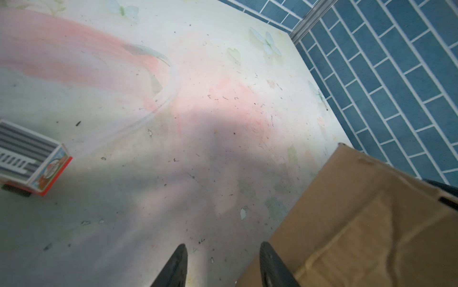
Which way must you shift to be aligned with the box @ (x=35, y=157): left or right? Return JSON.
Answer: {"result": "left"}
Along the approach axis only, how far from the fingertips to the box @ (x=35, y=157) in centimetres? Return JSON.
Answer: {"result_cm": 2}
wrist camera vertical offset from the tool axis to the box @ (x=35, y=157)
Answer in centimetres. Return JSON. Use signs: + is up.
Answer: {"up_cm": 5}
